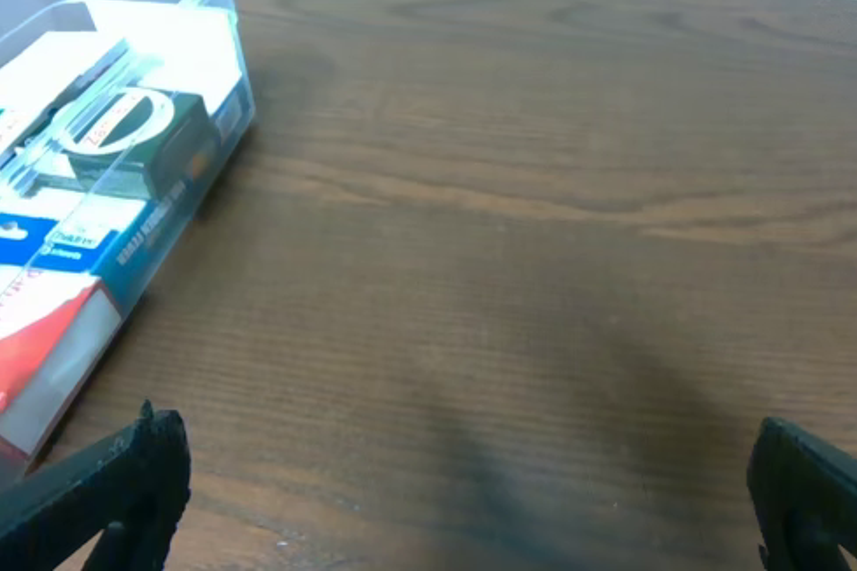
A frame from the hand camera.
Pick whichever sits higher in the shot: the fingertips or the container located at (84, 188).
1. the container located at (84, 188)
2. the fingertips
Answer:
1. the container located at (84, 188)
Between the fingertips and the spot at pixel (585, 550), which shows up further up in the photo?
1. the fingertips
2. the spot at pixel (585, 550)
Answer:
1. the fingertips
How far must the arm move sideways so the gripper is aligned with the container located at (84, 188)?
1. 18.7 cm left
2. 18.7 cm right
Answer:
1. 18.7 cm left
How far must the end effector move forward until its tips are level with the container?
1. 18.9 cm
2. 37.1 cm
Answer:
1. 18.9 cm
